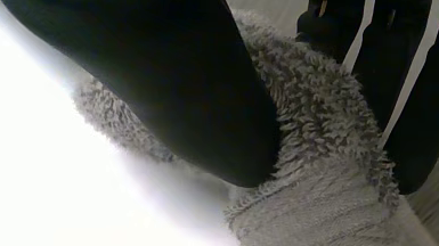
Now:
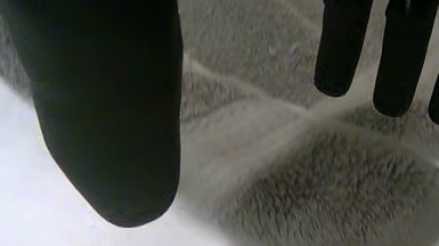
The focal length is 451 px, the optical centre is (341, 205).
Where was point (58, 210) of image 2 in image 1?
out of view
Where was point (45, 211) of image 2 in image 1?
out of view
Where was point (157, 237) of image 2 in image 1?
out of view
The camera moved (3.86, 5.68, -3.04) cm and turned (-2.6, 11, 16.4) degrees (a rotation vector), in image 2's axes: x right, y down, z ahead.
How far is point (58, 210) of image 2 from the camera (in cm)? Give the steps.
Same point in image 1: out of view, so can't triangulate
Depth ≈ 17.6 cm
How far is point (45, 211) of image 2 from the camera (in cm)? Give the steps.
Same point in image 1: out of view, so can't triangulate
Depth ≈ 17.4 cm
